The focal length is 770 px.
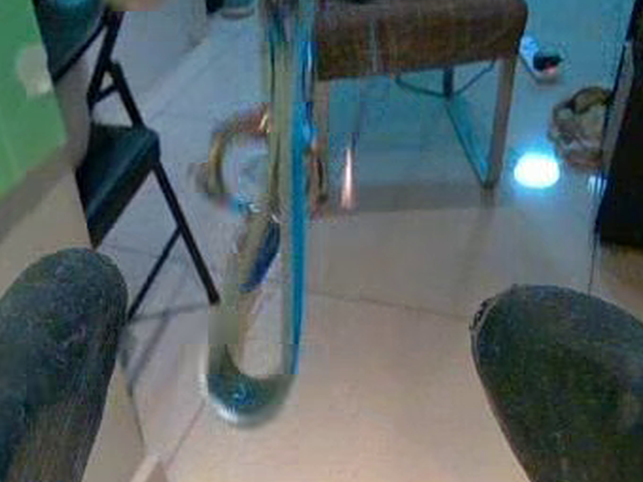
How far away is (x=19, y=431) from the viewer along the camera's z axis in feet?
0.209

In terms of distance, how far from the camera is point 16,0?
2.024ft

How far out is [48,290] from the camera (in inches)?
3.40

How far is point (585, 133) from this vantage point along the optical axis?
5.349 feet

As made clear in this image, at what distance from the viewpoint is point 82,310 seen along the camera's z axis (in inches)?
3.39

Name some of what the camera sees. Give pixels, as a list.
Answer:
- blue strap (277, 275)

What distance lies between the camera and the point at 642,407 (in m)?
0.073
